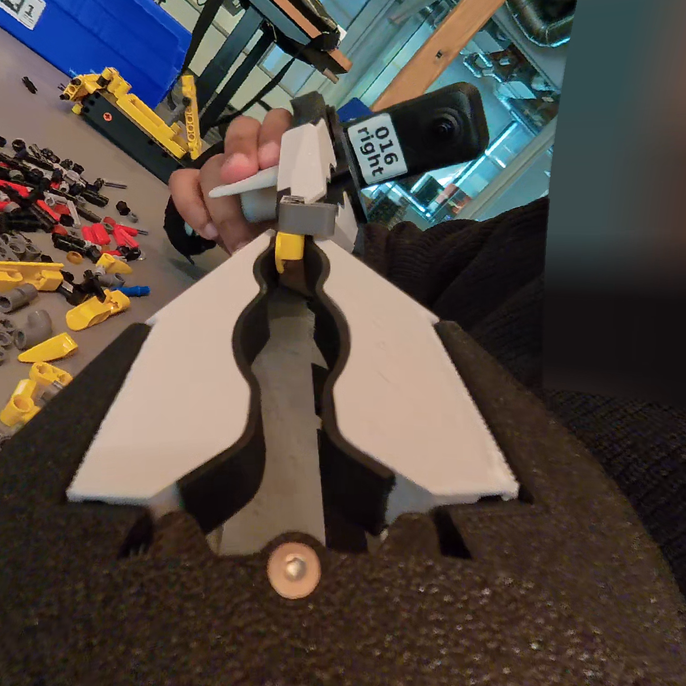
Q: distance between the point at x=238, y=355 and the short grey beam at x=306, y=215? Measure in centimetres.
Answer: About 5.4 cm apart.
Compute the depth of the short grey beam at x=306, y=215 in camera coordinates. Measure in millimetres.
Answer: It's 123 mm away.
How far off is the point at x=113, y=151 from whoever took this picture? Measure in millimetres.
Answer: Its depth is about 357 mm.
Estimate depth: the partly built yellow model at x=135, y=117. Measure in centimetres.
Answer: Maybe 36.6 cm.
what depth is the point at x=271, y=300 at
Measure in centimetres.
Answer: That's 38.9 cm.
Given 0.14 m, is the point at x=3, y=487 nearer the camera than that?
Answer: Yes
